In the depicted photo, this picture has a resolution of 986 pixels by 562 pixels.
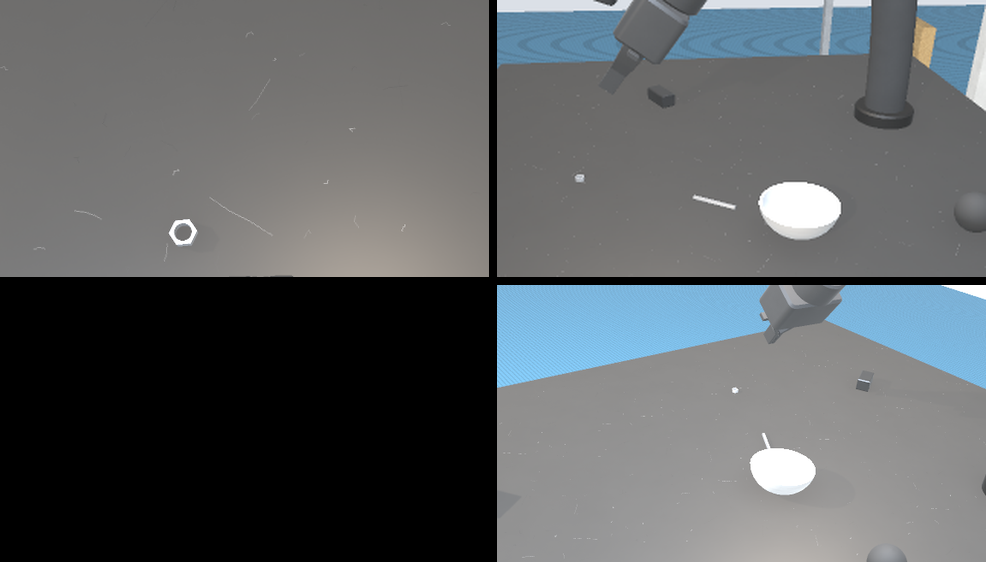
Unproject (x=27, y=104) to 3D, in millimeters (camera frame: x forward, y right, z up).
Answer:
(236, -95, 14)

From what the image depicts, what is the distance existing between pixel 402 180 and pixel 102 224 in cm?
12.5

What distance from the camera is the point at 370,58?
9.47 inches

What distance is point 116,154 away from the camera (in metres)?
0.227

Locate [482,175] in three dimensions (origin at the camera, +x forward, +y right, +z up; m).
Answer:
(0.220, 0.100, -0.015)

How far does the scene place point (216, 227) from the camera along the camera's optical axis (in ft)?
0.706

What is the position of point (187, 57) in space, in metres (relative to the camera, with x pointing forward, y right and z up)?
(0.242, -0.026, 0.036)

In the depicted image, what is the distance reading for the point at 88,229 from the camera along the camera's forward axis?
216 mm

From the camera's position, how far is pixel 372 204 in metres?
0.217

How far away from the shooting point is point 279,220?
0.216 metres

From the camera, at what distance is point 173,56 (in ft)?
0.797

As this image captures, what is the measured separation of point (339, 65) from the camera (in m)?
0.240

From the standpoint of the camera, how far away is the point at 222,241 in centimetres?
21.3
